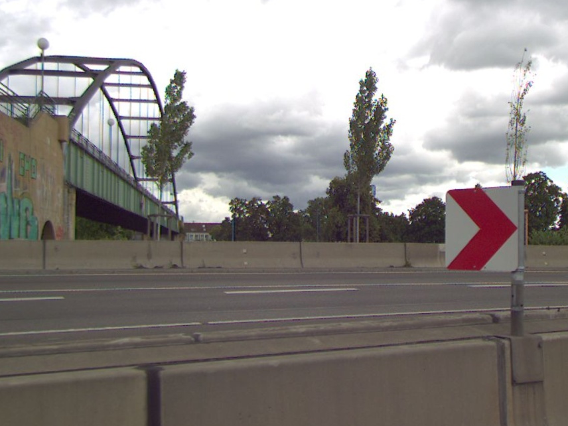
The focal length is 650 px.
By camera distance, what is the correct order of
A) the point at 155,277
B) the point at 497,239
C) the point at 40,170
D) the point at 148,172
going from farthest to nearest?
1. the point at 40,170
2. the point at 148,172
3. the point at 155,277
4. the point at 497,239

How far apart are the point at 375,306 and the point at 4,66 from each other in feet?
114

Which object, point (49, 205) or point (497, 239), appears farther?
point (49, 205)

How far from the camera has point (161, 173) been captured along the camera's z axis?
21945 mm

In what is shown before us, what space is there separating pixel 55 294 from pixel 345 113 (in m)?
13.7

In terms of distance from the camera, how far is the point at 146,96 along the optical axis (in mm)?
74797

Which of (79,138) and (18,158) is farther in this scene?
(79,138)

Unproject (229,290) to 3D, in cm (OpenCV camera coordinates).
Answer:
(-105, 146, 1292)

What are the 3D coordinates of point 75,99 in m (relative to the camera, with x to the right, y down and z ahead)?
(-10.34, -5.42, 33.60)

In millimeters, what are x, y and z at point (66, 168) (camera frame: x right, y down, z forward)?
(-10035, -1959, 31318)

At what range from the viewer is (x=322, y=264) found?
1911cm

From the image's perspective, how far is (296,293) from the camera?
12.4m

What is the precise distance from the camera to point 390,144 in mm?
22768

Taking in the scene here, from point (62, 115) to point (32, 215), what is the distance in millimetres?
5152

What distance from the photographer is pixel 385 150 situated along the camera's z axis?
22.7 metres

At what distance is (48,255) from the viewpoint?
56.4 feet

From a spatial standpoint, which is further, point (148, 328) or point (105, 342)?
point (148, 328)

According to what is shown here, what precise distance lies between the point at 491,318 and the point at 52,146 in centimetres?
2152

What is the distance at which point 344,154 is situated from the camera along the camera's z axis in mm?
23336

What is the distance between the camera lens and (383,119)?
22967 millimetres

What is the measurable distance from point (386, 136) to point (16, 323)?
1653cm

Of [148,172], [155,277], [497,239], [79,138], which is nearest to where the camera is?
[497,239]

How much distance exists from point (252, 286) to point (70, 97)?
24017 millimetres
